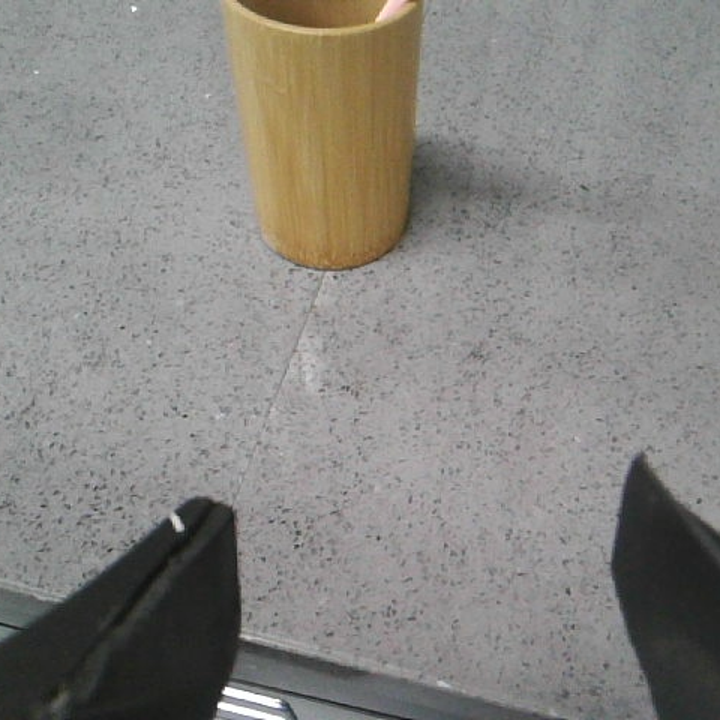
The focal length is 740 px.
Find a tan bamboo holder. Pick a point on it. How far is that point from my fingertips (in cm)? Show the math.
Where the fingertips would meet: pixel (426, 545), depth ~ 11.7 cm
Tan bamboo holder: pixel (324, 75), depth ~ 28.3 cm
Ahead = object depth - fingertip depth = 28.3 - 11.7 = 16.6 cm
Right of the fingertips ~ -3.5 cm
Down from the fingertips ~ -13.4 cm
Distance = sqrt(ahead**2 + right**2 + down**2) = sqrt(16.6**2 + (-3.5)**2 + (-13.4)**2) = 21.6 cm
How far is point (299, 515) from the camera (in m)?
0.298
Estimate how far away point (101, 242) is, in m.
0.380
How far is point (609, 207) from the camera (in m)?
0.409
